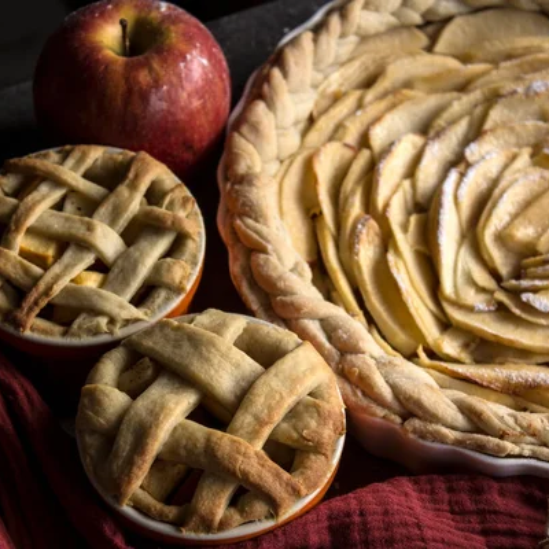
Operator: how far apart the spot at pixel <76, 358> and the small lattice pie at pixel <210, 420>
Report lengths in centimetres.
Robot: 7.0
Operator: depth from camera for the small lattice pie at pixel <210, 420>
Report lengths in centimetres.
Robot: 58.0
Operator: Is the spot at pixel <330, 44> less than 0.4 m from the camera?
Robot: no
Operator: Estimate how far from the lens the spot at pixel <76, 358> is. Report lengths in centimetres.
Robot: 60.9
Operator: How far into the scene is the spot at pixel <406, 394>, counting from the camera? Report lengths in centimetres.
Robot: 59.4
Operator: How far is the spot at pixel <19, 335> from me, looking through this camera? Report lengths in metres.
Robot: 0.599
